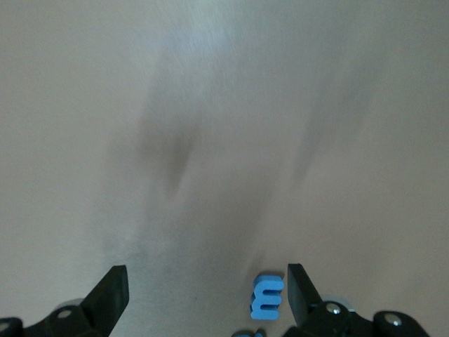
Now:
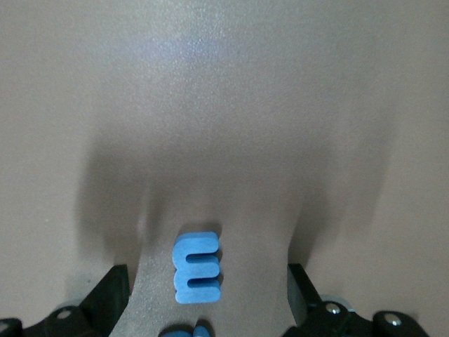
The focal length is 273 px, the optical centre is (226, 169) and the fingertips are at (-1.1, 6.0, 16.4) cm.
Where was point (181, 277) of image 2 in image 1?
[257, 302]
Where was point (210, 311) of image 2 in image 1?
[269, 325]
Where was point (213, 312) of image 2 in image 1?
[272, 325]
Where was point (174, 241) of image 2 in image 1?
[254, 279]
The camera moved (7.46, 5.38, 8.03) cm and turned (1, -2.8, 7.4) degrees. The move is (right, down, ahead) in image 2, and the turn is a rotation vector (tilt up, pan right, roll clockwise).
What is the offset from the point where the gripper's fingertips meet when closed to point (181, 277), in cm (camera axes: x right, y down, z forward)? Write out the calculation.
In image 1: (257, 302)
Lens distortion: small
Without the rotation = (257, 302) rotated by (-1, 2.8, -7.4) degrees = (288, 303)
Disparity in x = 288 − 181 = 107 px
Pixels from centre = 288 − 226 = 62 px
Depth = (focal length × move right − pixels from centre × move ahead) ÷ disparity = (273 × 7.46 − 62 × 8.03) ÷ 107 = (2036.58 − 497.86) ÷ 107 = 1538.72 ÷ 107 = 14.4 cm
Right of the camera = (x − centre x) × depth ÷ focal length = (181 − 226) × 14.4 ÷ 273 = -2.4 cm
Down from the camera = (y − centre y) × depth ÷ focal length = (277 − 169) × 14.4 ÷ 273 = 5.7 cm
Offset = (right, down, depth) − fingertips = (-2.4, 5.7, 14.4) − (-1.1, 6.0, 16.4) = (-1.3, -0.3, -2.0) cm
Between the fingers? yes
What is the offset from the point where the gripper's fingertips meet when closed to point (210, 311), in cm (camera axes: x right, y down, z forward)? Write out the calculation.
In image 1: (269, 325)
Lens distortion: small
Without the rotation = (269, 325) rotated by (-1, 2.8, -7.4) degrees = (304, 325)
Disparity in x = 304 − 210 = 94 px
Pixels from centre = 304 − 226 = 78 px
Depth = (focal length × move right − pixels from centre × move ahead) ÷ disparity = (273 × 7.46 − 78 × 8.03) ÷ 94 = (2036.58 − 626.34) ÷ 94 = 1410.24 ÷ 94 = 15.0 cm
Right of the camera = (x − centre x) × depth ÷ focal length = (210 − 226) × 15.0 ÷ 273 = -0.9 cm
Down from the camera = (y − centre y) × depth ÷ focal length = (311 − 169) × 15.0 ÷ 273 = 7.8 cm
Offset = (right, down, depth) − fingertips = (-0.9, 7.8, 15.0) − (-1.1, 6.0, 16.4) = (0.2, 1.8, -1.4) cm
Between the fingers? maybe
